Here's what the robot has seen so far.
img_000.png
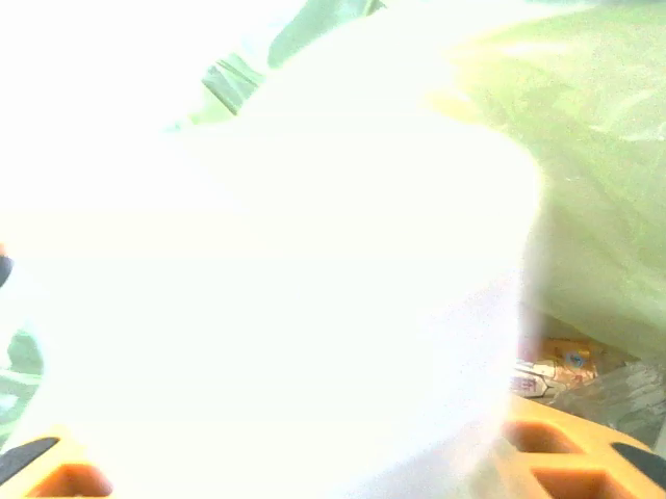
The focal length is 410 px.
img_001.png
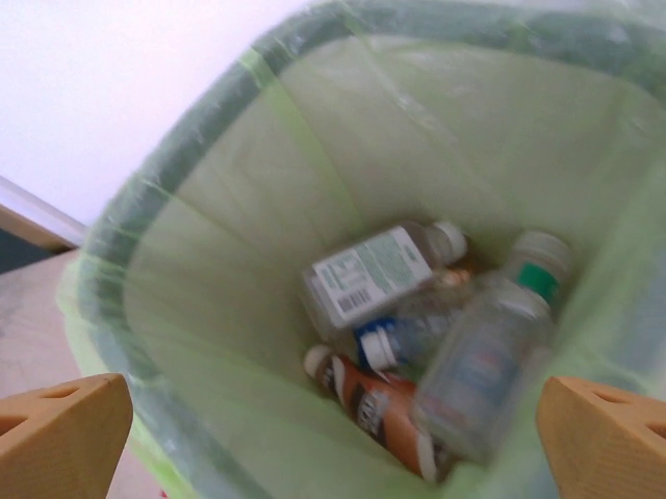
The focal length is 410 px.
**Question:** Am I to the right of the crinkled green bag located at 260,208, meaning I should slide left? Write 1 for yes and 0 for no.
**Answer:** 1

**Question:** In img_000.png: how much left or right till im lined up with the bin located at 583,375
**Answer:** Right: 0.153 m

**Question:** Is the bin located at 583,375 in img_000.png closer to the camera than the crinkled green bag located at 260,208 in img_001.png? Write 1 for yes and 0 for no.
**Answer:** 1

